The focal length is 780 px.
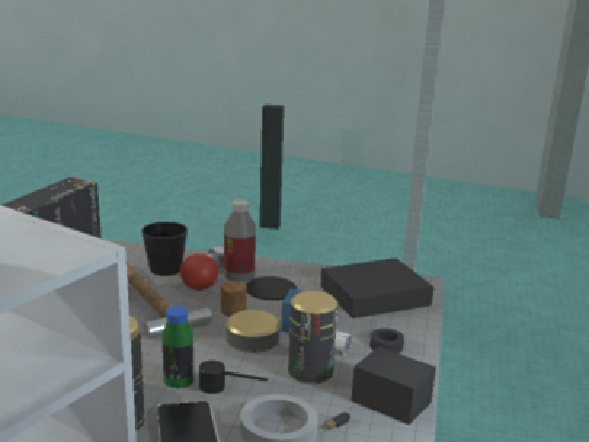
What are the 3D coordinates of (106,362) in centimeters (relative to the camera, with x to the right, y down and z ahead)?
(-21.3, 16.1, 87.1)

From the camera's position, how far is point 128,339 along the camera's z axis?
0.87 m

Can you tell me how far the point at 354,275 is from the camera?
1389 millimetres

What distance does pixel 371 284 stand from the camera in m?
1.36

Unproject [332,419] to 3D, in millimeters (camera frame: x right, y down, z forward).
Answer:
(50, 262, 1029)

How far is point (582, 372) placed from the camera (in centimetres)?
271.0

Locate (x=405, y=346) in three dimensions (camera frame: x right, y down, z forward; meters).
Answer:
(0.173, 0.198, 1.237)

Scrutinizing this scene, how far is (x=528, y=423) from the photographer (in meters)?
2.42

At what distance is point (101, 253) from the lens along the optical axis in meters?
0.82

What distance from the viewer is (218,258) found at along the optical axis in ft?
4.83

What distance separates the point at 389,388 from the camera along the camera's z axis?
1.04m

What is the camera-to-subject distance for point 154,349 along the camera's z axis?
1195 millimetres
